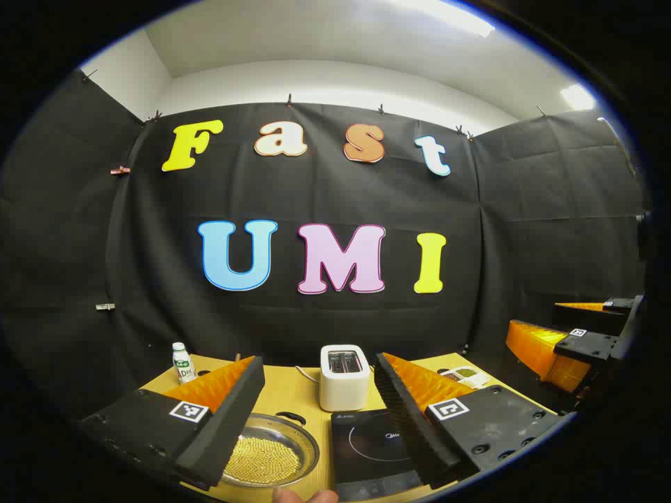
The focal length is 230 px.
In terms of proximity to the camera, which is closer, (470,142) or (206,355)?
(206,355)

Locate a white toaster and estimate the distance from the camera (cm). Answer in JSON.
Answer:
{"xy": [345, 377], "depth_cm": 45.9}

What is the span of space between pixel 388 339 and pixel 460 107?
1745mm

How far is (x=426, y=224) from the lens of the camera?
96.4 cm

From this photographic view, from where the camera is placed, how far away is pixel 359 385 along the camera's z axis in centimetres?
45.5

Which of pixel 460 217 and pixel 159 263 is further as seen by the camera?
pixel 460 217

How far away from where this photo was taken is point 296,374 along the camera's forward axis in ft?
2.278

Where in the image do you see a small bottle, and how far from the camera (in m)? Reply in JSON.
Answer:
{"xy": [182, 364], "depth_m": 0.455}

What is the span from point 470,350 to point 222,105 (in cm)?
202.9

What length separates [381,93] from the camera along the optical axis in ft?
3.341

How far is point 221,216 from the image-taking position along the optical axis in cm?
84.5

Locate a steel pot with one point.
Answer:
(268, 454)

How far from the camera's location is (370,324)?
0.917 m

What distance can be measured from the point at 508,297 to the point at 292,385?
1020 mm

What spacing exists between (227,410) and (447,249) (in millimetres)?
1072

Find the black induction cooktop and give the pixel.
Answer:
[370, 447]

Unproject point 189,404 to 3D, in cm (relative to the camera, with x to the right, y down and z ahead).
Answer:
(-6.1, 7.4, 5.8)

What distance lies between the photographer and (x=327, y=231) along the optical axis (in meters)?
0.907

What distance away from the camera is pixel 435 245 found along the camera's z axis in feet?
3.142

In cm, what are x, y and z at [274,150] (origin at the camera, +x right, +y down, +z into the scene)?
(-26.6, -51.6, 89.6)
